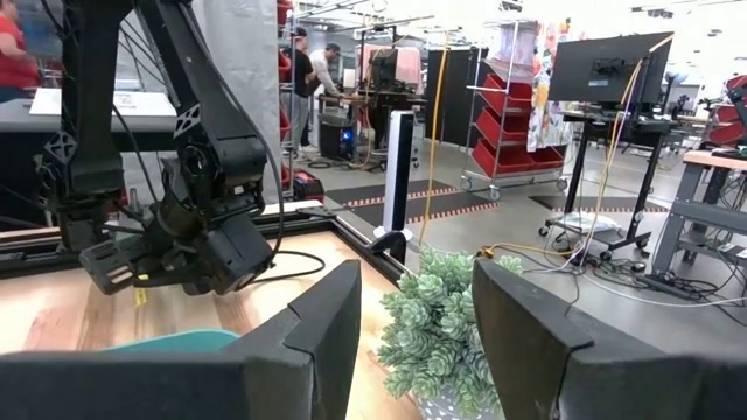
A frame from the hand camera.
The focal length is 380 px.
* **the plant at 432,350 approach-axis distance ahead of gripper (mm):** 118
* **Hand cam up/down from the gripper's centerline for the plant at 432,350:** down
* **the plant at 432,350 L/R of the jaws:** right
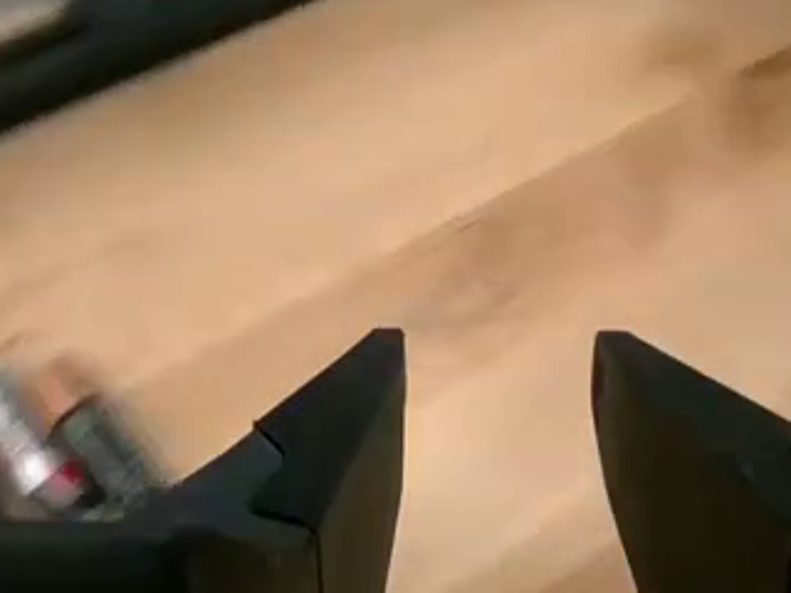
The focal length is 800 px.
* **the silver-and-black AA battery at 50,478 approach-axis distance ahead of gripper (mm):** 67
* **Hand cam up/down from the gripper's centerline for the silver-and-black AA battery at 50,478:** down
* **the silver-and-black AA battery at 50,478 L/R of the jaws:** left
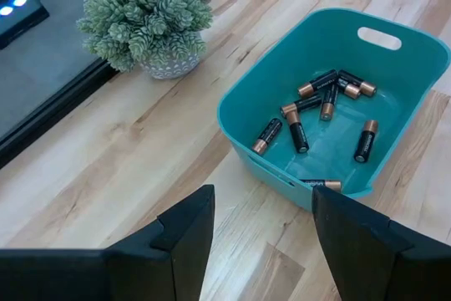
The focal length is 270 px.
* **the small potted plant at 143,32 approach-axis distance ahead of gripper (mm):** 214
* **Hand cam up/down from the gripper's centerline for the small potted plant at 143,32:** up
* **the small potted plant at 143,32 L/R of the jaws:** left
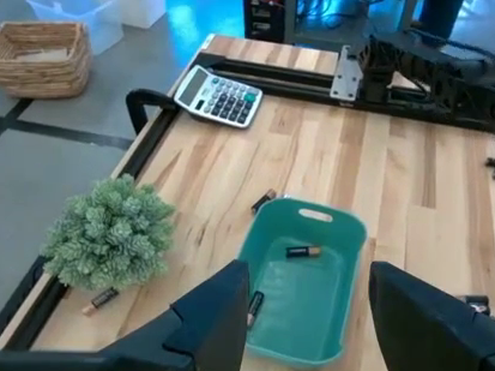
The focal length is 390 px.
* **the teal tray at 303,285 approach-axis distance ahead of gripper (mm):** 377
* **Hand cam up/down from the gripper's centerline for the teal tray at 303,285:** down
